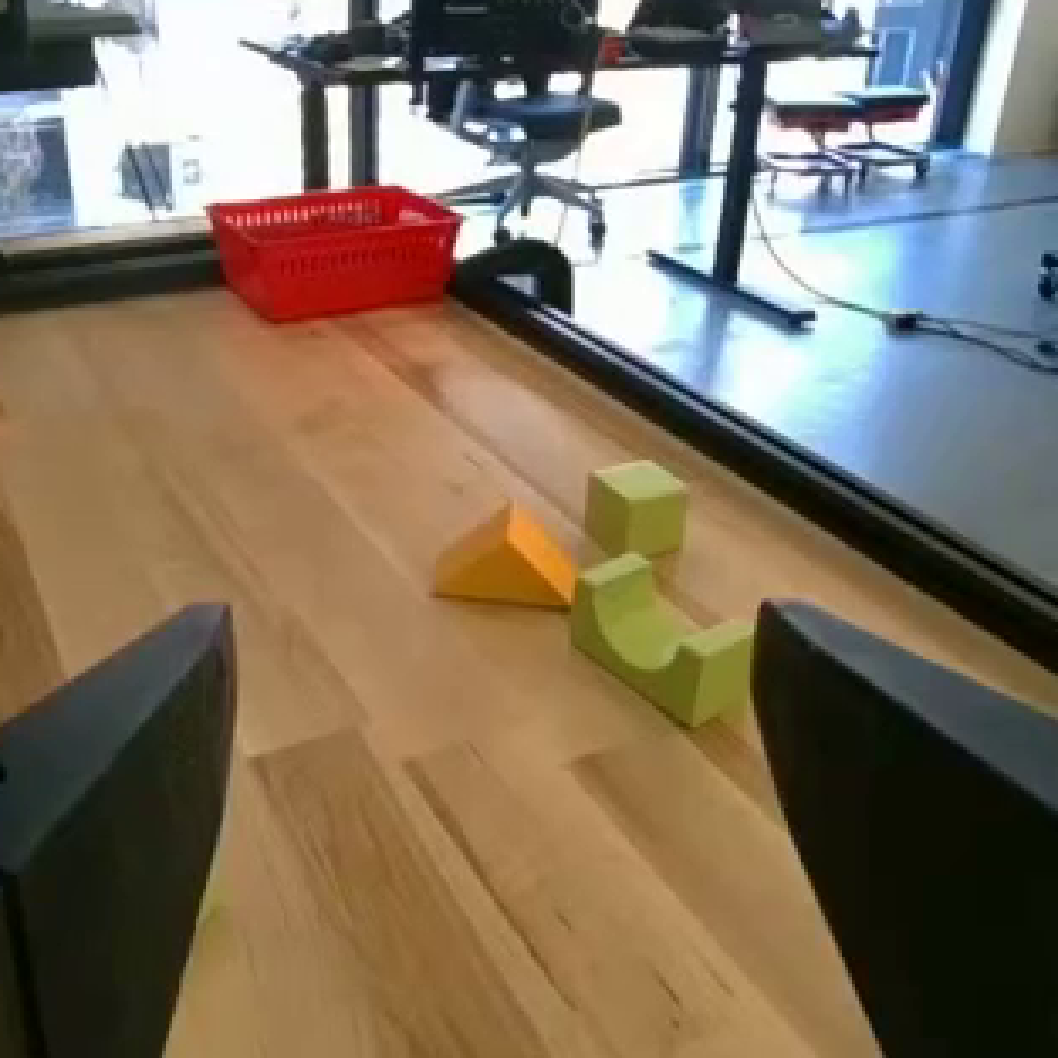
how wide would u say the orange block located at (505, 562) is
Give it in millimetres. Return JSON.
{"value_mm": 47}
